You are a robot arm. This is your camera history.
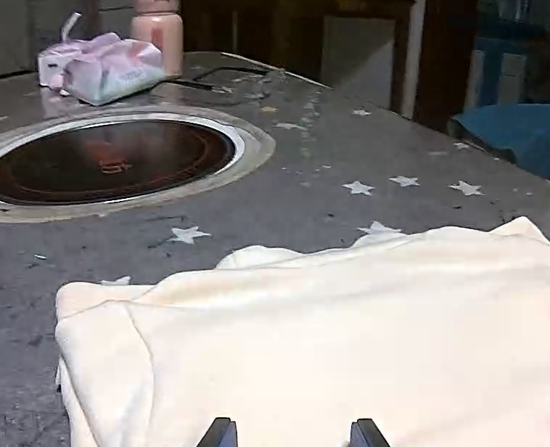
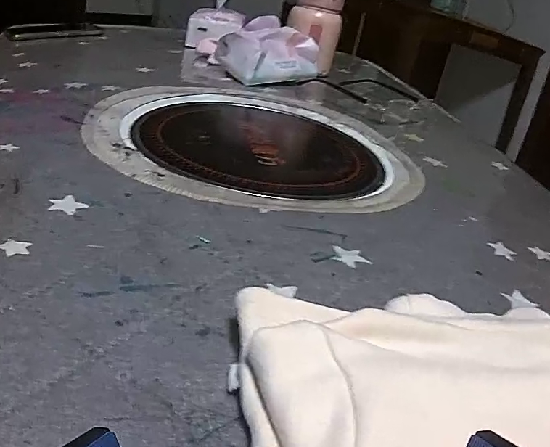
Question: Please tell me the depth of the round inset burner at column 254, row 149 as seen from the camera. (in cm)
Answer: 49.0 centimetres

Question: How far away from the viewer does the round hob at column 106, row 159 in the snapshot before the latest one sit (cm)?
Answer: 47.9 centimetres

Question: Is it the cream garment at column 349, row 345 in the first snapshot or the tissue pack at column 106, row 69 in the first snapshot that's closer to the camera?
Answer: the cream garment

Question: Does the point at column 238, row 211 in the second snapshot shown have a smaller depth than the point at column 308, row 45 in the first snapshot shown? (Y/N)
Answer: Y

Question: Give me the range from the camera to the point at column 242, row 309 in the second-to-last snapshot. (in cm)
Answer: 21.6 centimetres

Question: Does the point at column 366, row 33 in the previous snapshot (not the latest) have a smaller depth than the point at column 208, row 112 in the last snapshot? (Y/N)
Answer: N

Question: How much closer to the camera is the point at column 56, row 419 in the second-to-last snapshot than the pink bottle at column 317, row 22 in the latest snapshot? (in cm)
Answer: 57.4 centimetres

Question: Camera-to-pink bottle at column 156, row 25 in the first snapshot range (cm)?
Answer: 75.1 centimetres

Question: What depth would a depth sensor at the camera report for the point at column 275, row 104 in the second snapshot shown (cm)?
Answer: 63.2 centimetres

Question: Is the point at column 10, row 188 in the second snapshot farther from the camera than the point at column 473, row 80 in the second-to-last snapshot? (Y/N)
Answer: N

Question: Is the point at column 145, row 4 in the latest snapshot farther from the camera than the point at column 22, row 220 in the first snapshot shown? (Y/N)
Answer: Y

